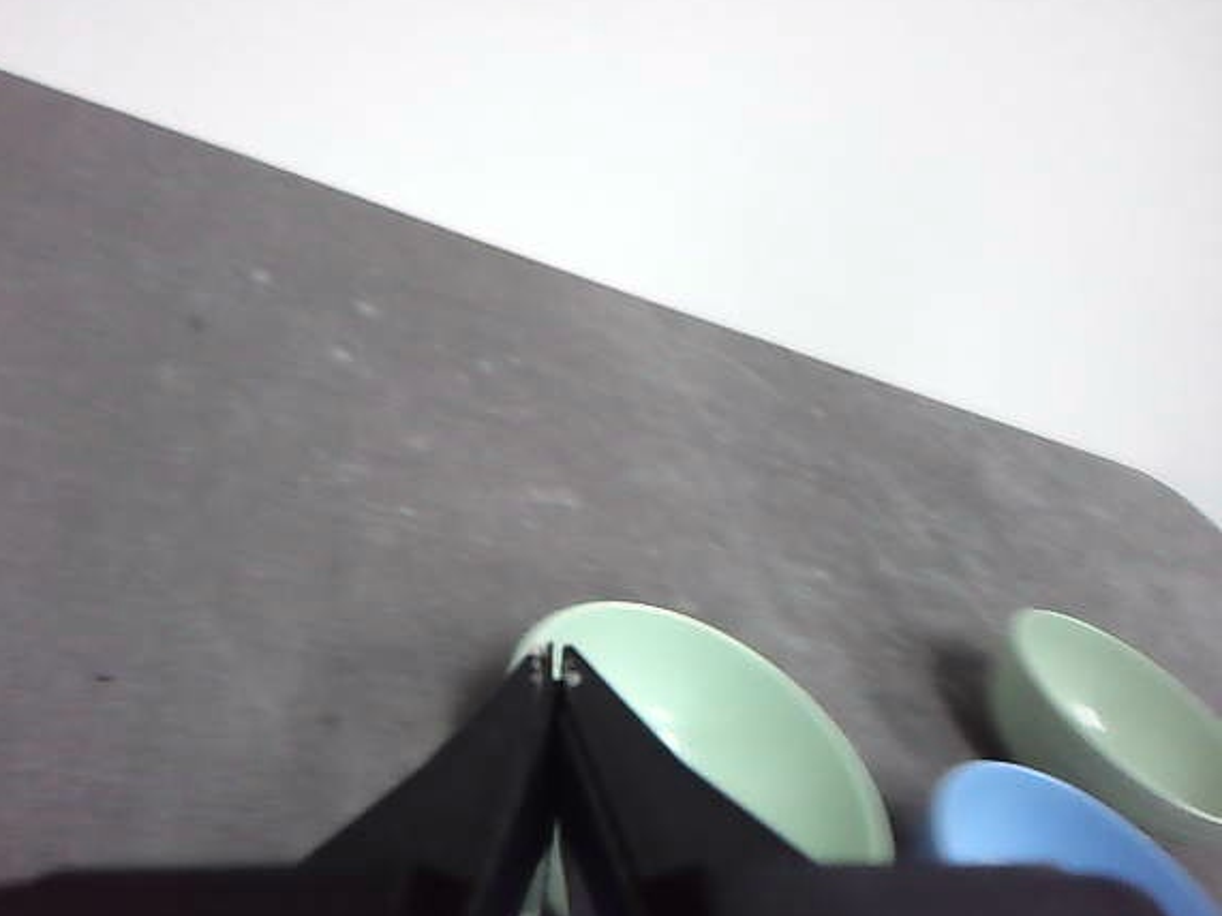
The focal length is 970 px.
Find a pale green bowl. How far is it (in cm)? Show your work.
Pixel: (730, 739)
Opposite edges: (558, 612), (887, 820)
Size in the image = sqrt((887 - 558)^2 + (820 - 612)^2) = 389 px
True size: about 13.7 cm
Depth = focal length * true size / size in the image = 970 * 13.7 / 389 = 34.2 cm
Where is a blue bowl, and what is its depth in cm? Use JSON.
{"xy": [1064, 846], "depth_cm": 40.1}
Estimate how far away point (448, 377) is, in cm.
57.9
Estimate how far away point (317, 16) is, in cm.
67.8
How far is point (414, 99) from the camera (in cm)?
72.3
